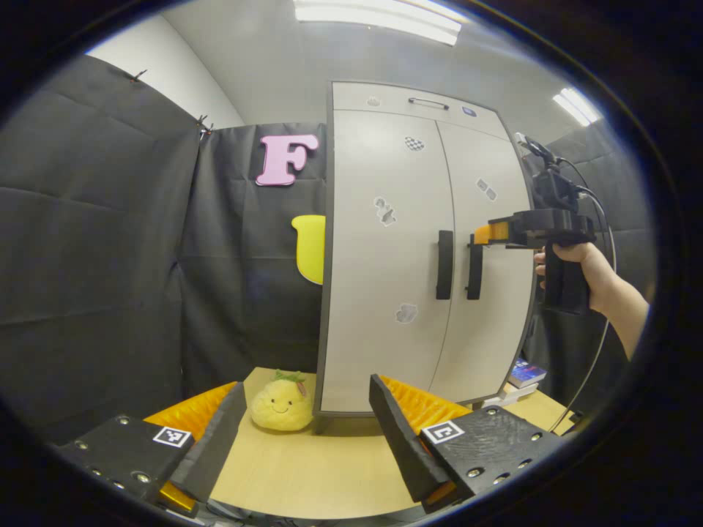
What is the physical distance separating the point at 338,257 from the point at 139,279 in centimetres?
77.0

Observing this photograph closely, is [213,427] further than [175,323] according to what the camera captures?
No

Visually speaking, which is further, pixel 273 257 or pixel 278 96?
pixel 278 96

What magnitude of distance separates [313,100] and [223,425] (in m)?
3.29

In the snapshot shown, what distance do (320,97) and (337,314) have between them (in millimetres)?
3019

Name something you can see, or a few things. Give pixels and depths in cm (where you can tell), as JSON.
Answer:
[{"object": "wooden table", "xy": [304, 476]}, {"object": "pale grey shoe cabinet", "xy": [422, 241], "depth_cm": 48.1}, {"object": "yellow plush toy", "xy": [282, 405], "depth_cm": 49.5}]

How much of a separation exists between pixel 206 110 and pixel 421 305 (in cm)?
294.0

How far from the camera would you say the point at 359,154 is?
1.542 feet

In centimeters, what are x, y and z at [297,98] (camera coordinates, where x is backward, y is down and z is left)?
(-224.9, -241.9, 53.5)

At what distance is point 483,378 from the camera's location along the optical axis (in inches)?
19.19

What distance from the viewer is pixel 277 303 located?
96.7 centimetres

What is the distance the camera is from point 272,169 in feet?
3.36

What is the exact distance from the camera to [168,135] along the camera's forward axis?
702 mm

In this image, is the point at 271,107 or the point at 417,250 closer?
the point at 417,250

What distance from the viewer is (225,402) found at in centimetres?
9.8

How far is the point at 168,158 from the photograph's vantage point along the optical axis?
726 mm

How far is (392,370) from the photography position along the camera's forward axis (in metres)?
0.48

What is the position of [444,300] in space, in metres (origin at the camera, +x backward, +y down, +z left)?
(-0.481, 0.089, -0.206)
